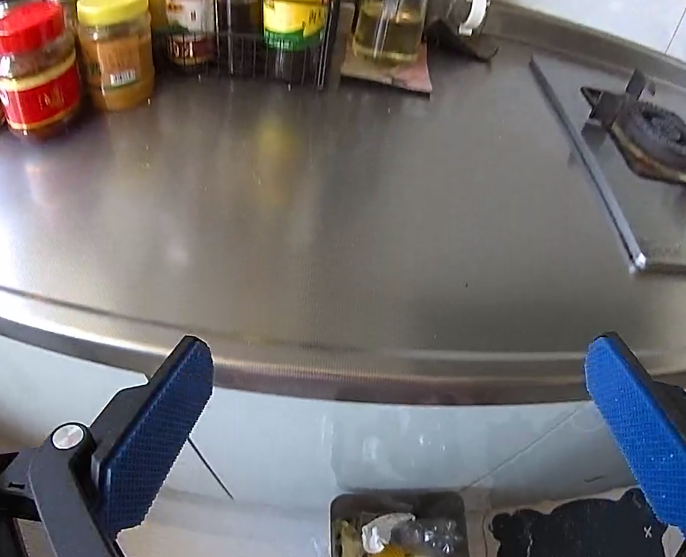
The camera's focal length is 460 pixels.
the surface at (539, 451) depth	50 centimetres
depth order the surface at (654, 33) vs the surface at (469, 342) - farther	the surface at (654, 33)
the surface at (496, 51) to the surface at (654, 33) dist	36 centimetres
